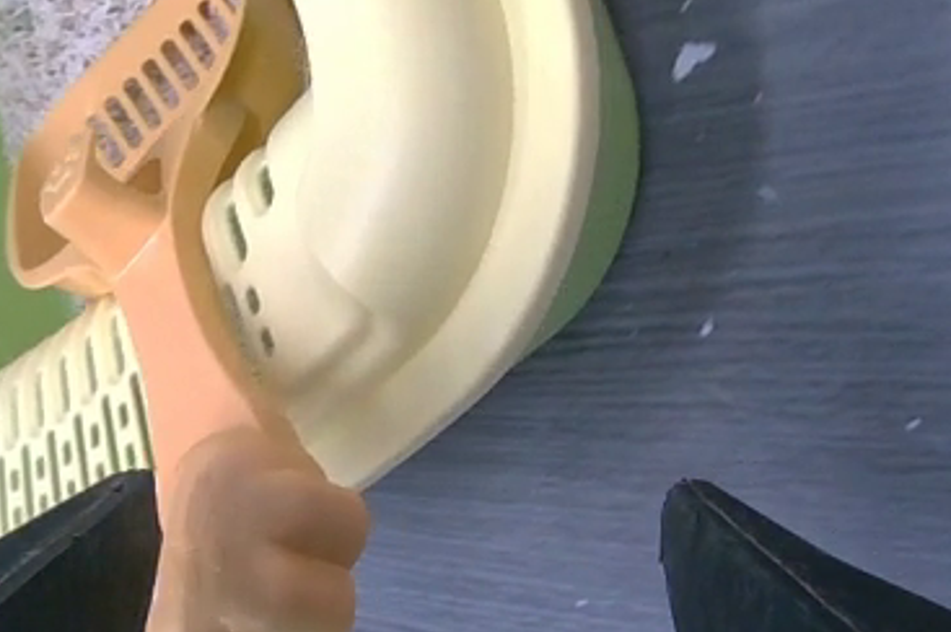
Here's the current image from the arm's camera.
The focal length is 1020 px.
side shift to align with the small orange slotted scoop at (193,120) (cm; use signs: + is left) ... 5.0
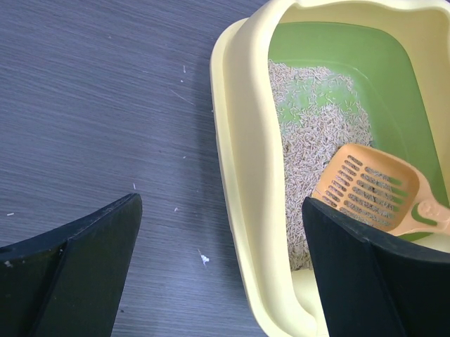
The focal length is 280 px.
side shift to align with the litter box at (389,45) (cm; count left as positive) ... -21.2
